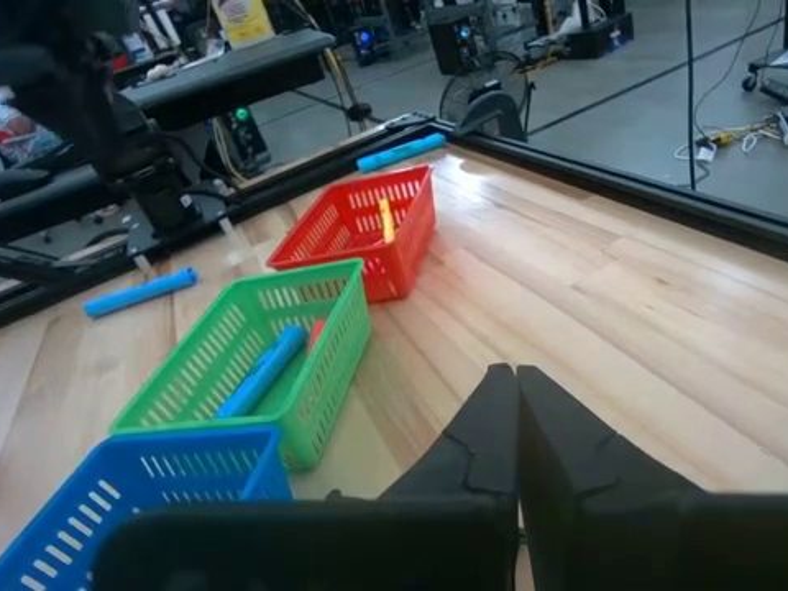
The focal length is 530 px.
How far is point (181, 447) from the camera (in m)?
0.274
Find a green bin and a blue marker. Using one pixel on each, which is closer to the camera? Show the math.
Green bin: at (265, 302), depth ≈ 41.0 cm
Blue marker: at (181, 279), depth ≈ 56.0 cm
Compare the depths: 41.0 < 56.0
Closer to the camera: green bin
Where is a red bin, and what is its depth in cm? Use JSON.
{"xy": [339, 232], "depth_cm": 52.5}
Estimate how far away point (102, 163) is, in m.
0.595
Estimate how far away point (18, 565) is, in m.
0.235
